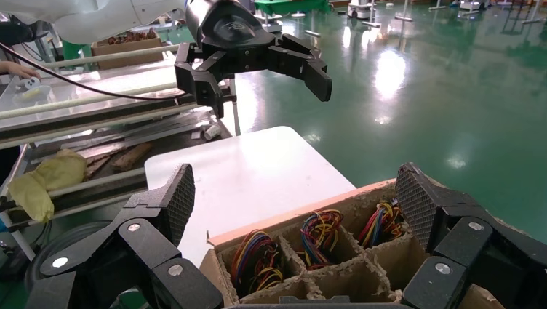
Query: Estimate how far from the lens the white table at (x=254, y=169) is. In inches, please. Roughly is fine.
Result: 43
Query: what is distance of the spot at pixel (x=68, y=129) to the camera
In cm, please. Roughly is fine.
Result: 128
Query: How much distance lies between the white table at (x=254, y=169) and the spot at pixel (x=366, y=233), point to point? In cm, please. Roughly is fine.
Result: 65
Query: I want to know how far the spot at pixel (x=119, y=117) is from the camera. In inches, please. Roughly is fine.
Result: 53
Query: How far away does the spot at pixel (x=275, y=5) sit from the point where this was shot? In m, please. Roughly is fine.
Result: 5.69
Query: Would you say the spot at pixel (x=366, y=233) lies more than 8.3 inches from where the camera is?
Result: Yes.
